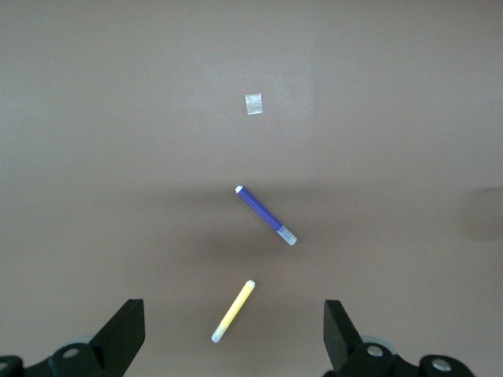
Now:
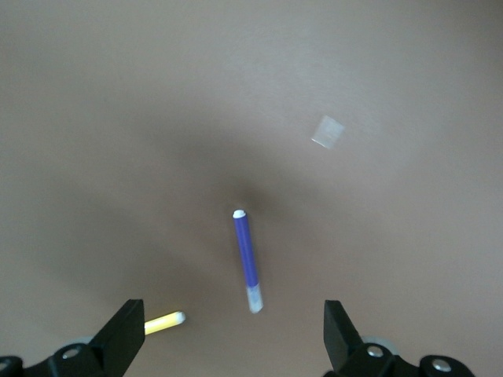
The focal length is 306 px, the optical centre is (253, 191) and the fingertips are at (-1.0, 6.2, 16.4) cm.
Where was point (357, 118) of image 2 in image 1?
[264, 83]
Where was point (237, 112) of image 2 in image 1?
[195, 130]
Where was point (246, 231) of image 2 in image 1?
[250, 196]
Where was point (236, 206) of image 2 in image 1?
[235, 186]
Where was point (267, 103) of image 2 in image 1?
[208, 112]
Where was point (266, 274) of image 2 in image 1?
[283, 214]
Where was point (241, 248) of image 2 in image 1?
[254, 208]
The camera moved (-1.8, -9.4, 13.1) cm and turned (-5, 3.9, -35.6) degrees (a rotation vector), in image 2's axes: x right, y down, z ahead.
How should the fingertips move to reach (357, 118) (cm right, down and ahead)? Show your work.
Same point in image 1: (264, 83)
Lens distortion: small
With the camera's turn undone = (264, 83) rotated by (5, -3.9, 35.6) degrees = (315, 76)
Shift in x = 315 - 357 = -42 px
Pixels from centre = 315 - 253 = 62 px
Depth = (focal length * move right - pixels from centre * move ahead) / shift = (306 * (-1.8) - 62 * 13.1) / (-42) = (-550.8 - 812.2) / (-42) = -1363 / (-42) = 32.5 cm
Right of the camera: about 11.1 cm
Down from the camera: about -7.9 cm
From the fingertips = (right, down, depth) - fingertips = (11.1, -7.9, 32.5) - (-1.0, 6.2, 16.4) = (12.1, -14.1, 16.1) cm
If I closed now, would that point be between the fingertips? no
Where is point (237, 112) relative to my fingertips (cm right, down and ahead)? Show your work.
Same point in image 1: (195, 130)
Lens distortion: small
With the camera's turn undone = (195, 130) rotated by (5, -3.9, 35.6) degrees = (229, 73)
Shift in y = 73 - 112 = -39 px
Pixels from centre = 73 - 191 = -118 px
Depth = (focal length * move down - pixels from centre * move ahead) / shift = (306 * (-9.4) - (-118) * 13.1) / (-39) = (-2876.4 - (-1545.8)) / (-39) = -1330.6 / (-39) = 34.1 cm
Right of the camera = (x - centre x) * depth / focal length = (237 - 253) * 34.1 / 306 = -1.8 cm
Down from the camera = (y - centre y) * depth / focal length = (112 - 191) * 34.1 / 306 = -8.8 cm
From the fingertips = (right, down, depth) - fingertips = (-1.8, -8.8, 34.1) - (-1.0, 6.2, 16.4) = (-0.8, -15.0, 17.7) cm
If I closed now, would that point be between the fingertips? no
